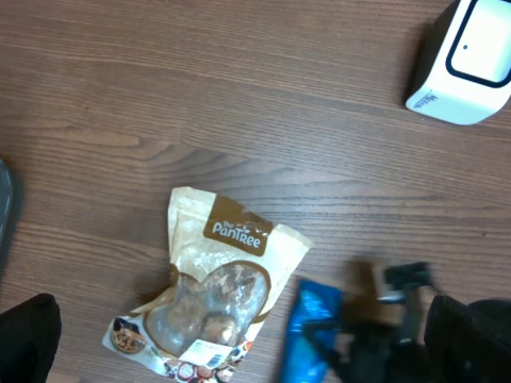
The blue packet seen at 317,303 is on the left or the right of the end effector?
right

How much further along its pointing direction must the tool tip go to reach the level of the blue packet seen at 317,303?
approximately 23.0 cm

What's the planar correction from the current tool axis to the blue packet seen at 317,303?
9.1 cm right and 21.7 cm down

